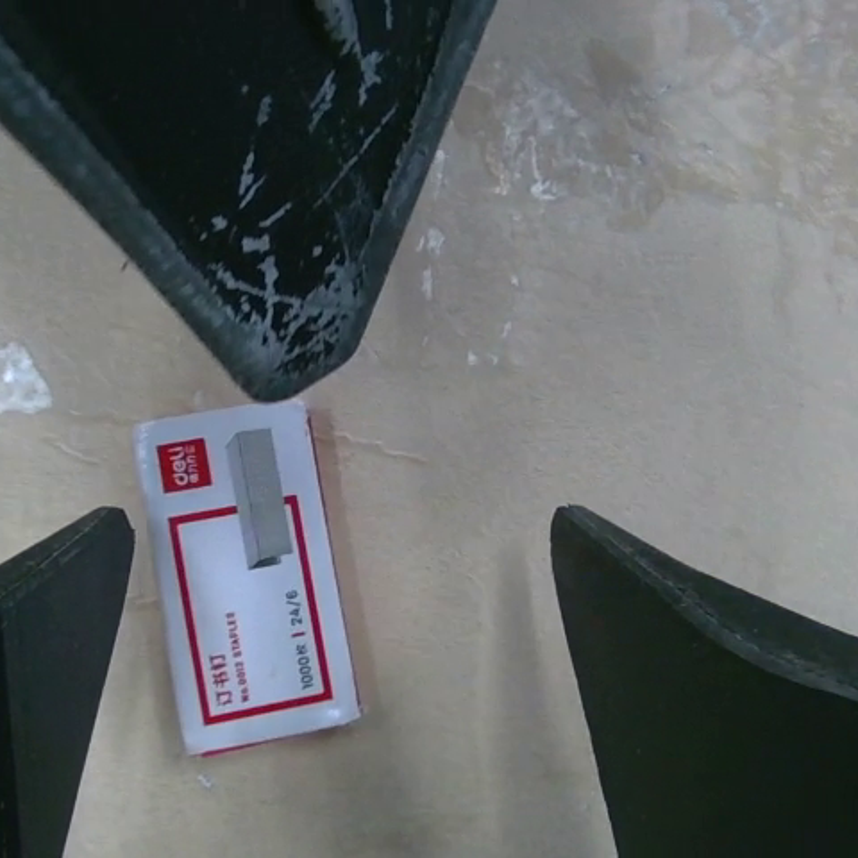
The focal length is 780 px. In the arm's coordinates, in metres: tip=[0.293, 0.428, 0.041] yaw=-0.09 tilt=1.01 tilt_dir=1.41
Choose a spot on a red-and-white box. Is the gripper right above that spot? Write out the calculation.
Red-and-white box: pixel (256, 635)
Going straight down, the gripper lands at: (333, 521)
Offset right in the picture: about -0.016 m
Offset up in the picture: about -0.023 m
Picture right, in the arm's axes = (cos(yaw), sin(yaw)) = (cos(-0.09), sin(-0.09)) = (0.996, -0.090)
Picture up, in the arm's axes = (-sin(yaw), cos(yaw)) = (0.090, 0.996)
Move = offset right * picture right + offset up * picture up = -0.016 * (0.996, -0.090) + (-0.023) * (0.090, 0.996) = (-0.018, -0.021) m
Goal = tip + move = (0.293, 0.428) + (-0.018, -0.021) = (0.275, 0.407) m
Distance to move = sqrt((-0.018)^2 + (-0.021)^2) = 0.028 m
Lined up (within 0.02 m)? 0.028 >= 0.02, so no
